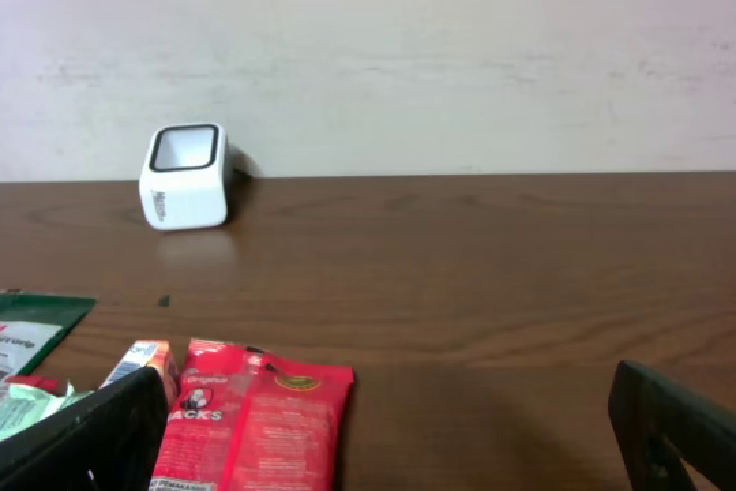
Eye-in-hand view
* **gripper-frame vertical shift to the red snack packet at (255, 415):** 4.5 in down
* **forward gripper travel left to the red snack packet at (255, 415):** 4.3 in
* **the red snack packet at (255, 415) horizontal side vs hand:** left
